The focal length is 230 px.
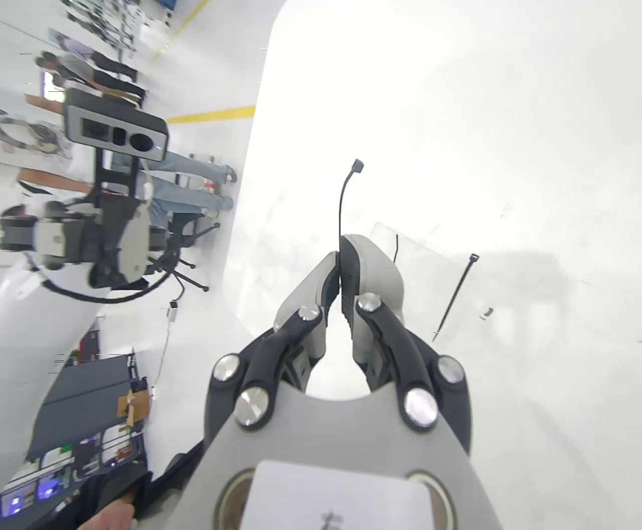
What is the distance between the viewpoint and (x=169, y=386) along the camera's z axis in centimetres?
285.7

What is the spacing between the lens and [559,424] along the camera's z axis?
5.72 inches

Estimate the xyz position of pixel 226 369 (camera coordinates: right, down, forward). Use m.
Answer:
(-0.035, 0.037, 0.068)

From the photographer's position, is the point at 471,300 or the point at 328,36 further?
the point at 328,36

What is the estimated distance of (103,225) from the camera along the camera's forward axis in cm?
17.1

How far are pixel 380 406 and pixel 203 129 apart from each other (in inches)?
133.39

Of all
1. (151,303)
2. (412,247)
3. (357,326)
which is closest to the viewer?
(357,326)

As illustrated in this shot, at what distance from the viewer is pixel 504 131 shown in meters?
0.180

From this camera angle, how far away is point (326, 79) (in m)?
0.324

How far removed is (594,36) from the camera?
0.496 feet

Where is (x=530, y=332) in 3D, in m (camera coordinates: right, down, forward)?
(0.136, 0.060, 0.159)

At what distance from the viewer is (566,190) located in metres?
0.154

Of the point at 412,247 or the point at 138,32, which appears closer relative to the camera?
the point at 412,247

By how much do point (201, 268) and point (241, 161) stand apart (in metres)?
1.311

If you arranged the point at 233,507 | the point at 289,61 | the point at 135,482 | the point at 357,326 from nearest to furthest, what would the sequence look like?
the point at 233,507, the point at 357,326, the point at 289,61, the point at 135,482

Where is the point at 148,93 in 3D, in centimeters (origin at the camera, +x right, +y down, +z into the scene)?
(-379.6, -305.4, 442.3)

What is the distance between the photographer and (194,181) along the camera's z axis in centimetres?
254.9

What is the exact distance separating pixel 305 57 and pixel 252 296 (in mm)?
411

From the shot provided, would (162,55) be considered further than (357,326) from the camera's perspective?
Yes

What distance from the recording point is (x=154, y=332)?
3.343 m

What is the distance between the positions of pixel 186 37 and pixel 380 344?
493.1 cm

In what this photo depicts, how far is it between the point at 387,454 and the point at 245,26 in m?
3.137

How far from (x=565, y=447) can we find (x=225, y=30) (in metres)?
3.659
